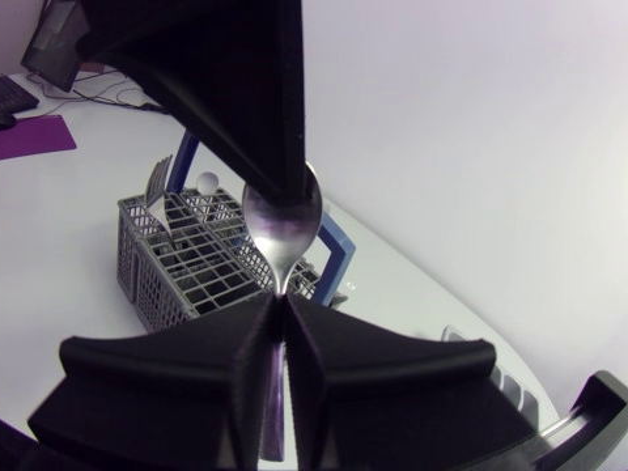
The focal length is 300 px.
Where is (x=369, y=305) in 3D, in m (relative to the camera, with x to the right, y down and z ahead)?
(0.101, 0.125, 0.517)

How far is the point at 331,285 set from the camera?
21.1 centimetres

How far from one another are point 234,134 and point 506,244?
736mm

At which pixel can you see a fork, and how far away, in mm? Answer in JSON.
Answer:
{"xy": [157, 177], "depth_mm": 222}

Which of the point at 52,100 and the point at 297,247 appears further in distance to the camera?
the point at 52,100

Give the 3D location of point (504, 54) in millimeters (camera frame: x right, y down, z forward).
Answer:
(463, -410, 494)

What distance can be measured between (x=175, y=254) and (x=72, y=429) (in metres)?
0.237

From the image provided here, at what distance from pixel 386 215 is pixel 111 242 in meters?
0.634

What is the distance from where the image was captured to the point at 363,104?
0.720m

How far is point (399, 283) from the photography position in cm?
62.8

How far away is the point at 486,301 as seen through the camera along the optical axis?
669 mm

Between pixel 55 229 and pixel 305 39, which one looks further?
pixel 305 39

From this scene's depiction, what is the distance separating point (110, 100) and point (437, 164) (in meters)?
1.060

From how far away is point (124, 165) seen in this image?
521 mm

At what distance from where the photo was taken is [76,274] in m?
0.286

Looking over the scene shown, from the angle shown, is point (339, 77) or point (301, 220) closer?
point (301, 220)

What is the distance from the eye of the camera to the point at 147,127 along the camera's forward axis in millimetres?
720

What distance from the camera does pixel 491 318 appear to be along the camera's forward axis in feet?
2.186
